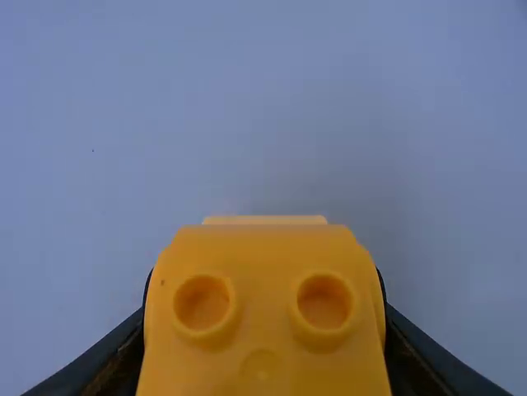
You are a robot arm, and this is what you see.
How far do I need to slide sideways to line up with the yellow block taxi at (x=261, y=363)? (in cm) Return JSON. Use signs: + is right. Answer: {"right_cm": -0.1}
